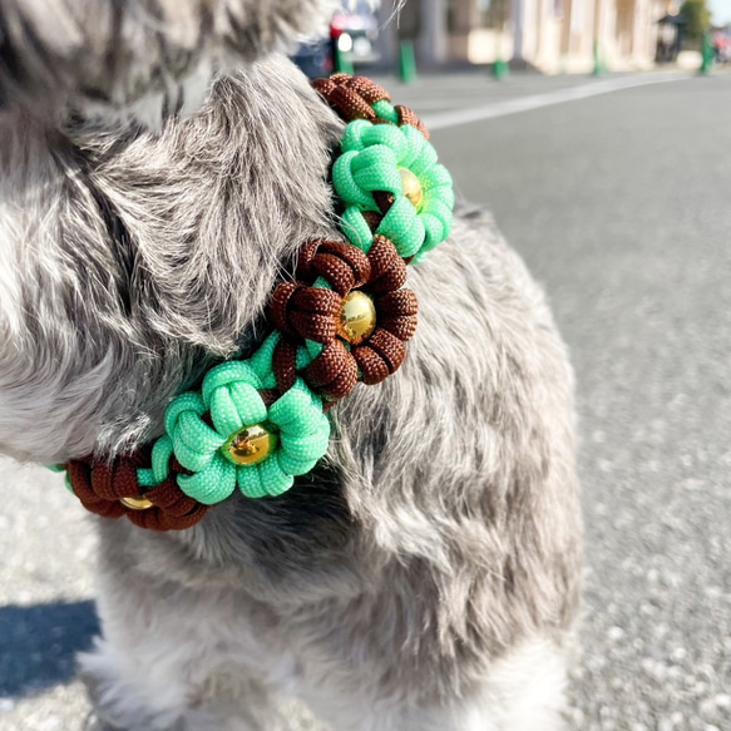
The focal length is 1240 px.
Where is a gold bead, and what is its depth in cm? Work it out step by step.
Location: (356, 317)
Endpoints: (352, 344), (360, 292)
Size in the image = sqrt((360 - 352)^2 + (344 - 292)^2) = 53 px
Actual size ≈ 1.2 cm
Depth = focal length * actual size / size in the image = 1240 * 1.2 / 53 = 28.1 cm
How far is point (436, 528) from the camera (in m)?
0.330
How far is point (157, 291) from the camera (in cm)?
27.3
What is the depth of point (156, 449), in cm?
29.1
